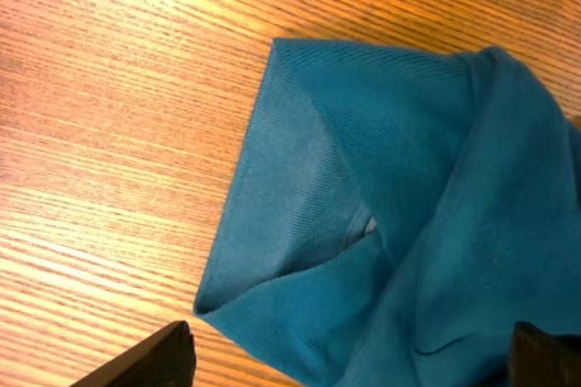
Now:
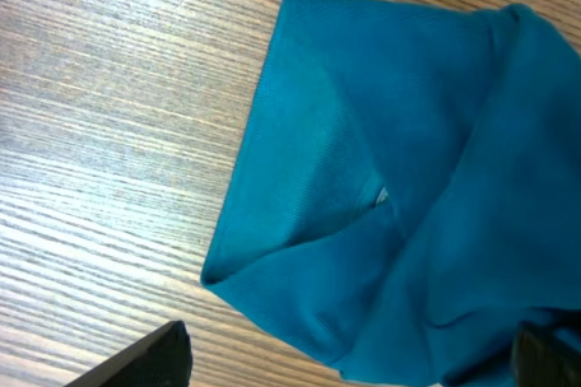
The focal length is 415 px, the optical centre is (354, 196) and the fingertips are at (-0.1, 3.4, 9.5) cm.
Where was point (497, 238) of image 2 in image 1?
[482, 265]
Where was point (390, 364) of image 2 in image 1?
out of view
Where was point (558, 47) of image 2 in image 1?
[533, 88]
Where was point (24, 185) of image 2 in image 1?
[21, 217]
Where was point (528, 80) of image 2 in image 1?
[507, 116]
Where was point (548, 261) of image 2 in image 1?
[532, 288]
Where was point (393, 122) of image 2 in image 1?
[379, 156]
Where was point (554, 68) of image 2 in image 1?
[529, 107]
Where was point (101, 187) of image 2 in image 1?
[96, 219]
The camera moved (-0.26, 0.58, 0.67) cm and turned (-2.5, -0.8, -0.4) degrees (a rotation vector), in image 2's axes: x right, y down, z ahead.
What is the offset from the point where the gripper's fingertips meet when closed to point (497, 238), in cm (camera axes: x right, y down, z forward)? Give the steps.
Match in image 1: (482, 265)
Lens distortion: small
Without the rotation = (482, 265) rotated by (2.5, 0.8, 0.4) degrees = (487, 248)
Parallax in x = 487 - 497 = -10 px
Pixels from centre = 487 - 354 = 133 px
Depth = (focal length · move right - pixels from centre · move ahead) / parallax = (415 · (-0.26) - 133 · 0.67) / (-10) = (-107.9 - 89.11) / (-10) = -197.01 / (-10) = 19.7 cm
Right of the camera = (x - centre x) · depth / focal length = (497 - 354) · 19.7 / 415 = 6.8 cm
Down from the camera = (y - centre y) · depth / focal length = (238 - 196) · 19.7 / 415 = 2.0 cm
From the fingertips = (right, down, depth) - fingertips = (6.8, 2.0, 19.7) - (-0.1, 3.4, 9.5) = (6.9, -1.4, 10.2) cm
Between the fingers? no
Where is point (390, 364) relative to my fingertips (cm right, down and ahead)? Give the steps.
Match in image 1: out of view, so can't triangulate
Depth ≈ 21.9 cm
Right of the camera = (x - centre x) · depth / focal length = (390 - 354) · 21.9 / 415 = 1.9 cm
Down from the camera = (y - centre y) · depth / focal length = (364 - 196) · 21.9 / 415 = 8.9 cm
From the fingertips = (right, down, depth) - fingertips = (1.9, 8.9, 21.9) - (-0.1, 3.4, 9.5) = (2.0, 5.5, 12.4) cm
Between the fingers? no
